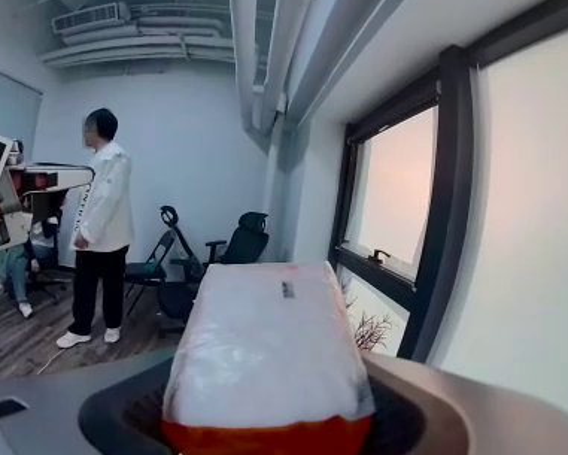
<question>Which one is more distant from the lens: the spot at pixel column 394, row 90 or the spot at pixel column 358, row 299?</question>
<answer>The spot at pixel column 358, row 299 is the farther one.</answer>
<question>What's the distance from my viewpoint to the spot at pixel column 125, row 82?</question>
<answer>Its depth is about 2.159 m.</answer>
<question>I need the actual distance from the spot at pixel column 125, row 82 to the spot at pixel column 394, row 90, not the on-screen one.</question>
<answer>Roughly 2.945 m.</answer>
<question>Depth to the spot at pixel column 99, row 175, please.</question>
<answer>The depth is 1.145 m.</answer>
